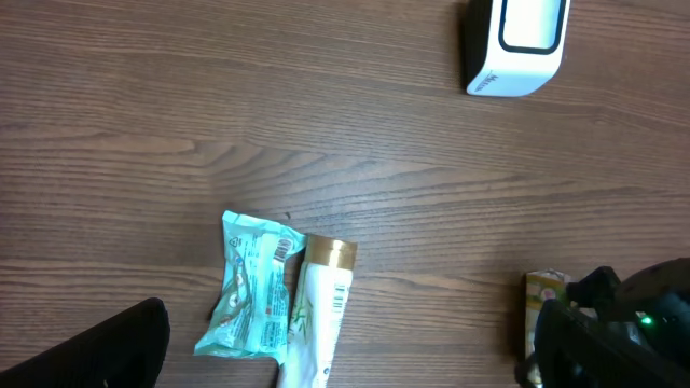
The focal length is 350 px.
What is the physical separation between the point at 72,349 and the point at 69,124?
1.133 ft

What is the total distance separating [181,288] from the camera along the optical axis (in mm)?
328

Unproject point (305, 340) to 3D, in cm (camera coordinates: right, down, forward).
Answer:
(-3.6, 12.5, 30.2)

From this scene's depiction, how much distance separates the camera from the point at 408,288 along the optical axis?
1.217 ft

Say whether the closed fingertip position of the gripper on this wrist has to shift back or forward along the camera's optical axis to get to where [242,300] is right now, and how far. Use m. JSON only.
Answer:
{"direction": "forward", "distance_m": 0.213}

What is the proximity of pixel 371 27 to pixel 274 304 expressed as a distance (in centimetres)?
31.2

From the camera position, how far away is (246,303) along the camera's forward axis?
0.308 meters

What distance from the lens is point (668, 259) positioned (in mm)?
443

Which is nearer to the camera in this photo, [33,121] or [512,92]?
[33,121]

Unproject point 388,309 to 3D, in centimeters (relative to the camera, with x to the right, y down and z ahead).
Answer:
(4.3, 12.0, 36.5)

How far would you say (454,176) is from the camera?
39.5 cm

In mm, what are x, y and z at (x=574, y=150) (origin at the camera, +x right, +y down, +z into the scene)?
(282, -56, 431)

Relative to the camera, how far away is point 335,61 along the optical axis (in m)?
0.381

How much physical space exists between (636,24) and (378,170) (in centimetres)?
42.6

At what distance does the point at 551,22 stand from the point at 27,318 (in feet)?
1.857

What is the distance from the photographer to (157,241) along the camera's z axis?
0.328 meters

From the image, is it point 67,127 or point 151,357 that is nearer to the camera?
point 151,357

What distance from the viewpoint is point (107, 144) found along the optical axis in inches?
12.90

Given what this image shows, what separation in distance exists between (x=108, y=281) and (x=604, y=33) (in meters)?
0.648

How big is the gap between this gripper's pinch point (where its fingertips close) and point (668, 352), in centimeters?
23.5

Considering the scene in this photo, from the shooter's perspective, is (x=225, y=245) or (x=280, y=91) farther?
(x=280, y=91)

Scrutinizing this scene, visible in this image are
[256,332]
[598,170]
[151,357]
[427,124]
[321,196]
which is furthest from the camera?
[598,170]

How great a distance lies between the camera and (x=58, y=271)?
0.309 meters

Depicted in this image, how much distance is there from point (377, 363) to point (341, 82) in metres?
0.298

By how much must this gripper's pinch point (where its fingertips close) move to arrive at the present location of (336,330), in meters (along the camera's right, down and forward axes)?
(-0.008, 0.084, 0.209)

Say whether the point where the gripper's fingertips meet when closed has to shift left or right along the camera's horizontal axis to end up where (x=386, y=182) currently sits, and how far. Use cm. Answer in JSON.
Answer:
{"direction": "right", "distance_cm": 4.4}

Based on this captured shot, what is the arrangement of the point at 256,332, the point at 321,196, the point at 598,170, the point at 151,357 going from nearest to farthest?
1. the point at 151,357
2. the point at 256,332
3. the point at 321,196
4. the point at 598,170
